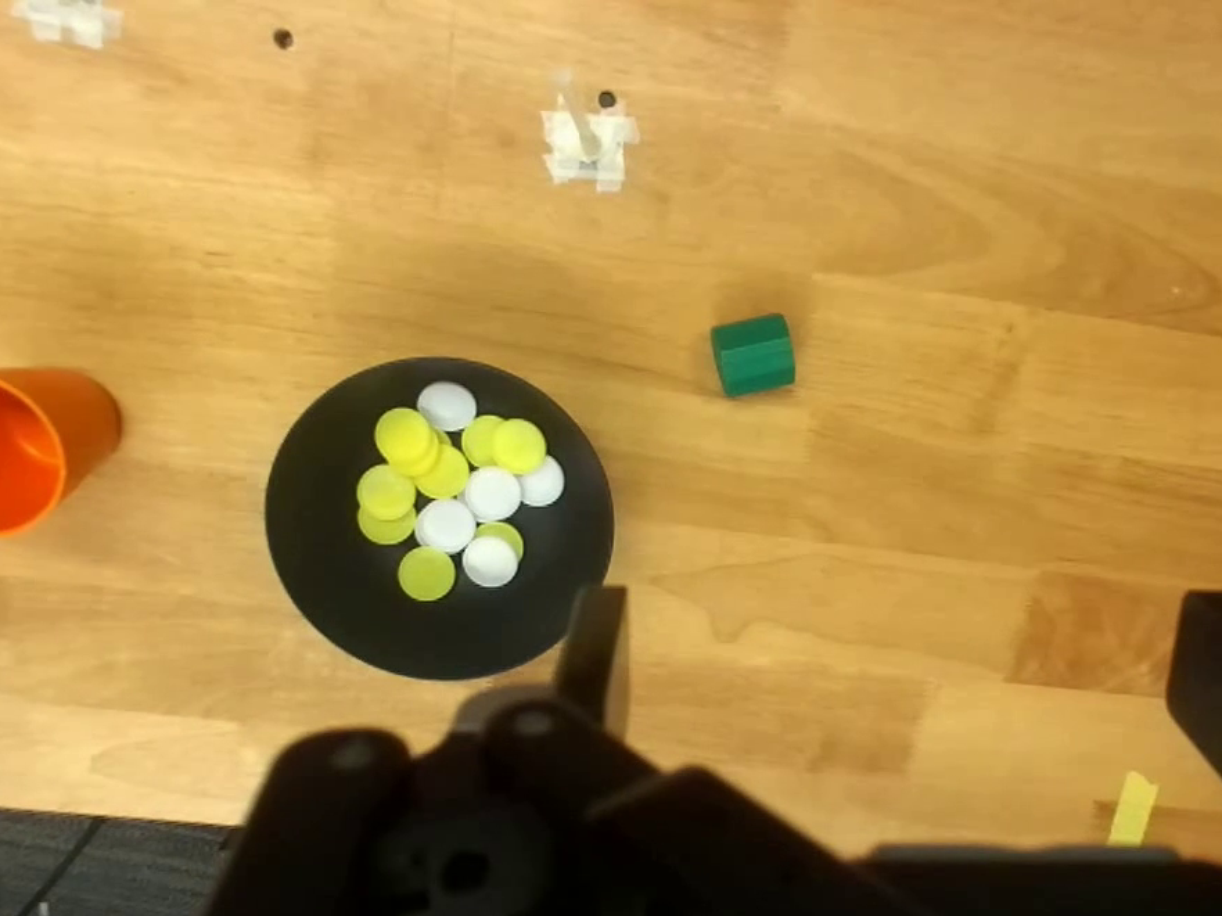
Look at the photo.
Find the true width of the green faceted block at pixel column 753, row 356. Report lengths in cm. 4.1 cm
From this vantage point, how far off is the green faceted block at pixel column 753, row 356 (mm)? 523 mm
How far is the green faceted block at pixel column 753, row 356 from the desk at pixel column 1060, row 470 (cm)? 20.7 cm
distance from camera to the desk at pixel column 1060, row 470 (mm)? 598 mm
